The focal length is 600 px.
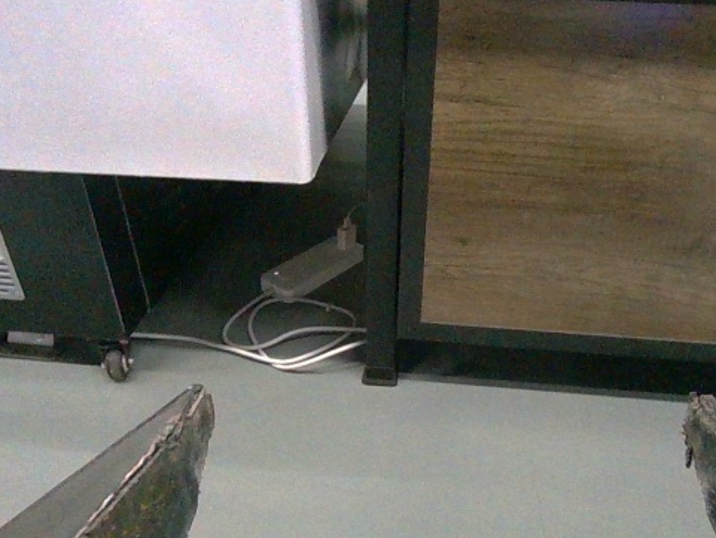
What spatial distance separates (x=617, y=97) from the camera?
639mm

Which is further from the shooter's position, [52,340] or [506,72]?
[52,340]

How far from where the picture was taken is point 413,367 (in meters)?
0.925

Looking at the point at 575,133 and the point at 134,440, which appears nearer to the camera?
the point at 134,440

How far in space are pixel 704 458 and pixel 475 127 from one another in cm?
62.8

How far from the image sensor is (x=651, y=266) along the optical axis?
73.1 cm

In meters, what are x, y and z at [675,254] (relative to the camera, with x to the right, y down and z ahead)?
(0.398, -0.019, 0.719)

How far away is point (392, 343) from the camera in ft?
2.814

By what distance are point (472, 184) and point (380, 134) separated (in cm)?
12.6

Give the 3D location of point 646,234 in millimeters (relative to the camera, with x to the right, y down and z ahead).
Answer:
(357, -42, 712)

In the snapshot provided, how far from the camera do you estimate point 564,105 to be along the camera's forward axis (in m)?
0.653

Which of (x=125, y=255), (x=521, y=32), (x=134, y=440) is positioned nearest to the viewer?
(x=134, y=440)

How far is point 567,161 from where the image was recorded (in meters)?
0.684

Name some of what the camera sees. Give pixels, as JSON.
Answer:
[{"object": "white power strip", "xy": [310, 274]}]

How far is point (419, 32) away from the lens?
25.37 inches

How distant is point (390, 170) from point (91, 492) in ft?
2.194

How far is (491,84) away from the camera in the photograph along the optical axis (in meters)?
0.657

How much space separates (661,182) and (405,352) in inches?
17.92
